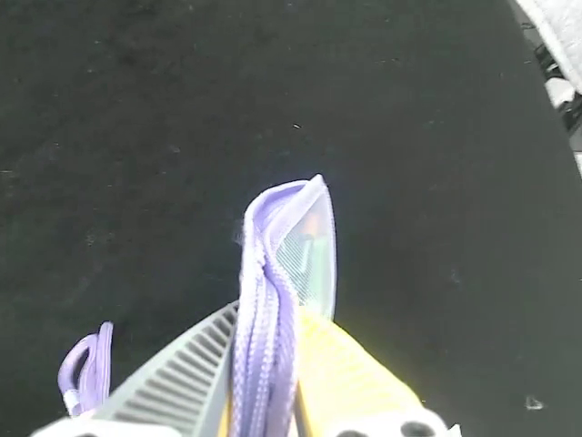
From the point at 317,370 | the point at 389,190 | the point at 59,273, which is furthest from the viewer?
the point at 389,190

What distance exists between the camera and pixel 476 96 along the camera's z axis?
376mm

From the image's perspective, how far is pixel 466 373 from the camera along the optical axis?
1.408 ft

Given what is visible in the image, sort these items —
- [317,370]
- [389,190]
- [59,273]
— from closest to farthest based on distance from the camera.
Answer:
[317,370], [59,273], [389,190]

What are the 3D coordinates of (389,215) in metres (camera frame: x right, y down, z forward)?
(0.094, 0.000, 0.357)

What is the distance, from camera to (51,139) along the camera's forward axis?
240 millimetres

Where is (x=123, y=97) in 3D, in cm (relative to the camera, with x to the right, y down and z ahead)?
(-9.6, -7.1, 25.2)

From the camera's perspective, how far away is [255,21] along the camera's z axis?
28.4 centimetres

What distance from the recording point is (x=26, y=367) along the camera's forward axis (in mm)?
254

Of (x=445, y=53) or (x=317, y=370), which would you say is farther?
(x=445, y=53)

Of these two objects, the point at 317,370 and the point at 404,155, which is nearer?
the point at 317,370

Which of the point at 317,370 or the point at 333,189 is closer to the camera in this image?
the point at 317,370

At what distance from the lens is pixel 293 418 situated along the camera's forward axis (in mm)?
98

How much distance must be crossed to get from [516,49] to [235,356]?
408 millimetres

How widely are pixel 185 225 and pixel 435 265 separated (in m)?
0.238

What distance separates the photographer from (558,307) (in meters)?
0.478

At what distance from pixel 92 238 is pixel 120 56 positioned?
11.2 centimetres

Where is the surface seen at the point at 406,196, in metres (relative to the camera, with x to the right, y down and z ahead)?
(0.110, -0.017, 0.362)

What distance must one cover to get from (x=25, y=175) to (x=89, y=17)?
0.097 metres

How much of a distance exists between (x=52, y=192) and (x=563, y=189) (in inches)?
19.01

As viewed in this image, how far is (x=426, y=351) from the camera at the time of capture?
0.400m

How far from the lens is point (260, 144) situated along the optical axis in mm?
298

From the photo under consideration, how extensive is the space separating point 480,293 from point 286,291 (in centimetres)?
36.2
